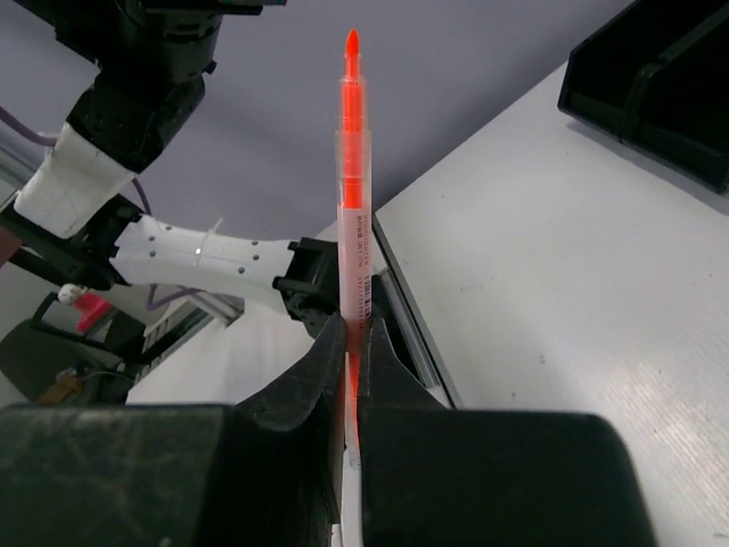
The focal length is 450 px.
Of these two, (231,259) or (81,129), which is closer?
(81,129)

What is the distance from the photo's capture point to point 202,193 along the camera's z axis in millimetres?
680

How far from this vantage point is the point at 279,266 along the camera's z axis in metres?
0.439

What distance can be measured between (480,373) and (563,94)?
1.140 ft

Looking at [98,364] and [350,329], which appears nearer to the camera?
[350,329]

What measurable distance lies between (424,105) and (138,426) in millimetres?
702

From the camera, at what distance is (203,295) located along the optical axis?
74.6 centimetres

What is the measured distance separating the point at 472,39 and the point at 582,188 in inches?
11.97

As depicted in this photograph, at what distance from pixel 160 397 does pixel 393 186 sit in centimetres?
54.9

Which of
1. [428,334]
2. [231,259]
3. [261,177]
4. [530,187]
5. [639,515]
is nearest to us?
[639,515]

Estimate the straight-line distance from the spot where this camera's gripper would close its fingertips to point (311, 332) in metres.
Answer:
0.322

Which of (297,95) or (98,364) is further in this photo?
(98,364)

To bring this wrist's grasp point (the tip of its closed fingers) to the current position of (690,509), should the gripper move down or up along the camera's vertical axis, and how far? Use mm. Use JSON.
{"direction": "down", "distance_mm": 128}

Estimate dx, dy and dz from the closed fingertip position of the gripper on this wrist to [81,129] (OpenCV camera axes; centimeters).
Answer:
(-19.4, -11.5, 15.3)

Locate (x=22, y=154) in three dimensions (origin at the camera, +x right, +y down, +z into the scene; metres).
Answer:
(-0.452, -0.149, 0.566)

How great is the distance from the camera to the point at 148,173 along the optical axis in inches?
25.46

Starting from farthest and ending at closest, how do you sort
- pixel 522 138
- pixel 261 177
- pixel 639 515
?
pixel 261 177, pixel 522 138, pixel 639 515

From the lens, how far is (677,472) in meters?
0.286

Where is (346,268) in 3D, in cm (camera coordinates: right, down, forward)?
(-0.8, -0.1, 13.3)

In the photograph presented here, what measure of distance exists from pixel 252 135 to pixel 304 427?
0.651 meters

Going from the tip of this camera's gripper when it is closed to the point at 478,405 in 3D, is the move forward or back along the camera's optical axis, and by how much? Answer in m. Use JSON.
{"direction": "forward", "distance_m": 0.253}

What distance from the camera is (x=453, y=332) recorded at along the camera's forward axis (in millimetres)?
471

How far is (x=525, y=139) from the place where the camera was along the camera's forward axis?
0.592 meters

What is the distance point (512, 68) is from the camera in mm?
676

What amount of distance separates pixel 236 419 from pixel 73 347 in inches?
109.47

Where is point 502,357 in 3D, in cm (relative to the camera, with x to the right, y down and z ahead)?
(12.0, 8.1, 41.6)

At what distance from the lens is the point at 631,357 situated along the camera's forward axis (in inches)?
13.61
